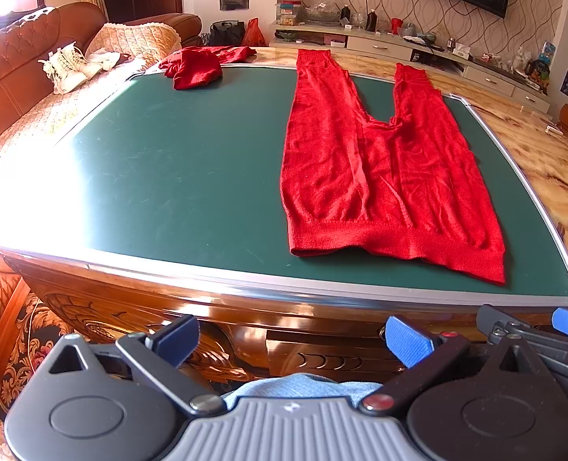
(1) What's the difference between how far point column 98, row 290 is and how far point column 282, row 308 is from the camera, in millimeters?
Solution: 50 mm
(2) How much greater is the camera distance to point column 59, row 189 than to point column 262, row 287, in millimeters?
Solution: 87 mm
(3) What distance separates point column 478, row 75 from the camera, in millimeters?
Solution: 1640 mm
